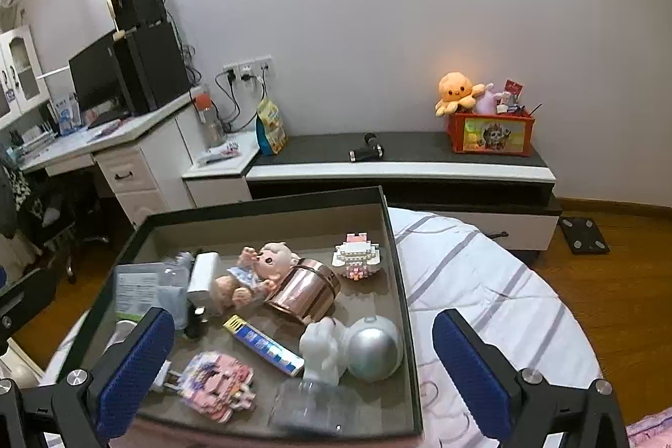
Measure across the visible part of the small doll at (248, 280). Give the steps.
Real size ≈ 8.8 cm
Edges: (222, 309), (283, 242)
Size in pixels = √((283 − 222)² + (309 − 242)²) = 91 px
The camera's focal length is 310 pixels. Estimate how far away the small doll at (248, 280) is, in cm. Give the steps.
Distance = focal length × real size / size in pixels = 310 × 8.8 / 91 = 30.0 cm
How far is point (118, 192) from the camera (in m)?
1.200
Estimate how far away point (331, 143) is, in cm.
128.3
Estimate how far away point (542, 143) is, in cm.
106.6
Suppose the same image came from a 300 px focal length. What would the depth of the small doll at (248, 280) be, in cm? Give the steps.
Distance = focal length × real size / size in pixels = 300 × 8.8 / 91 = 29.0 cm
